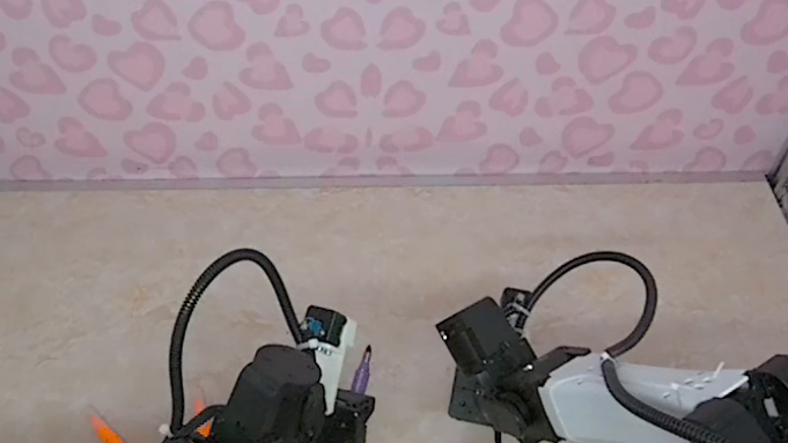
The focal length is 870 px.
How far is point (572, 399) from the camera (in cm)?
68.8
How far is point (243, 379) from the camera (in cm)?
67.3
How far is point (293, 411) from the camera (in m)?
0.69
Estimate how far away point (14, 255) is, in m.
1.17
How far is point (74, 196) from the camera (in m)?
1.23
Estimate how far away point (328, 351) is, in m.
0.79
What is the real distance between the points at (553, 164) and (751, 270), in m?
0.30
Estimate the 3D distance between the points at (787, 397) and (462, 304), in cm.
53.9
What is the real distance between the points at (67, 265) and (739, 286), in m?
0.88
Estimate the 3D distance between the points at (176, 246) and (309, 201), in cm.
19.7
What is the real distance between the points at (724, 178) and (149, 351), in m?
0.85
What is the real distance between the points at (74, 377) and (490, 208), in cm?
59.5
